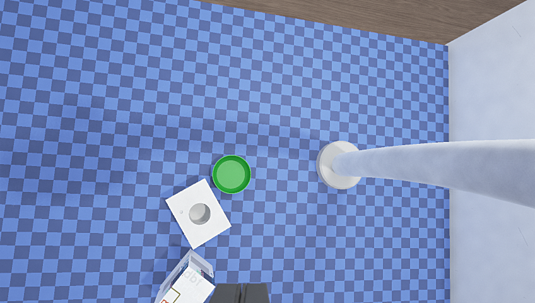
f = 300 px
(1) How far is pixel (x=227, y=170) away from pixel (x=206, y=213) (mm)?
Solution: 80
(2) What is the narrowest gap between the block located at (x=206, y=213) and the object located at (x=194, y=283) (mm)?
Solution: 10
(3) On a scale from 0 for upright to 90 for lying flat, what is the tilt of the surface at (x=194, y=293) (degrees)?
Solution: 90
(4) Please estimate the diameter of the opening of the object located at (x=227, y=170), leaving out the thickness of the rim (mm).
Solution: 63
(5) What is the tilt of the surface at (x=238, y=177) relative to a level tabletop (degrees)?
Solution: 0
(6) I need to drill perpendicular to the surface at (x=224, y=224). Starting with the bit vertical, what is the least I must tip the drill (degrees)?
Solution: 0
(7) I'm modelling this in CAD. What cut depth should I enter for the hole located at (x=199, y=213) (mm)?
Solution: 31
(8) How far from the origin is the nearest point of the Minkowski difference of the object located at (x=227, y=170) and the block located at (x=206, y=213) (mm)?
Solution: 10
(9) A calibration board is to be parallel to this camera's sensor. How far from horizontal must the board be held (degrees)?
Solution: 14
